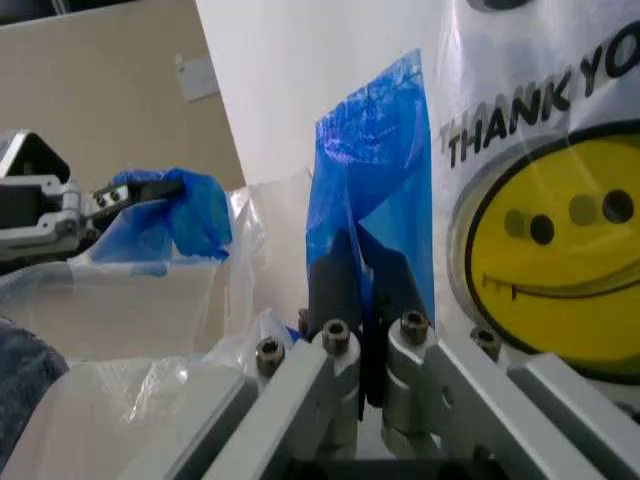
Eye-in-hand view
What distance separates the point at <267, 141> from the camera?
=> 71.9 centimetres
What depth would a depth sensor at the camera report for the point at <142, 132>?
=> 203.5 centimetres
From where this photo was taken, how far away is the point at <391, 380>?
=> 9.2 centimetres
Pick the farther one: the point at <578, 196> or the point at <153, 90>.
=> the point at <153, 90>
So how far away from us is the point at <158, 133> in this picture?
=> 206.7 centimetres
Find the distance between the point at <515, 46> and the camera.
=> 21.9 centimetres
